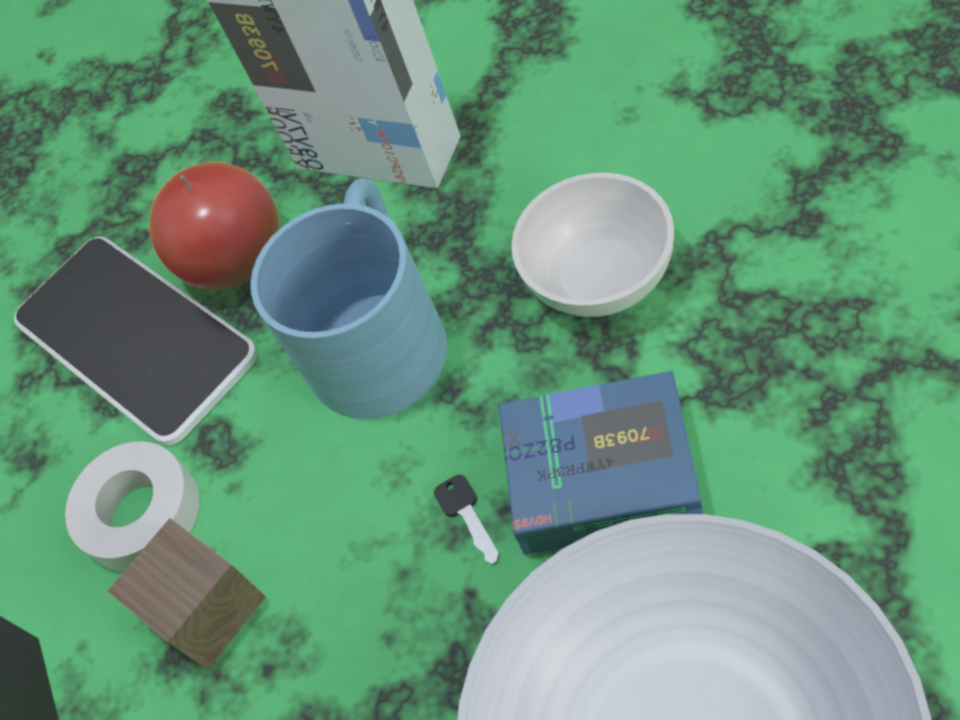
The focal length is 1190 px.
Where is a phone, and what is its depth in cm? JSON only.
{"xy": [136, 339], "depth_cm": 66.9}
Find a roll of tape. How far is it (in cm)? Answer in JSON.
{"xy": [113, 485], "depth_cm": 61.6}
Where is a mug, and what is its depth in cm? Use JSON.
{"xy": [338, 289], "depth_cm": 64.0}
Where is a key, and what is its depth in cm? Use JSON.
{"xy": [462, 507], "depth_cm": 57.6}
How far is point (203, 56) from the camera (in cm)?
79.3
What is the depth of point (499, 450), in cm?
59.1
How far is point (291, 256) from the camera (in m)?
0.601
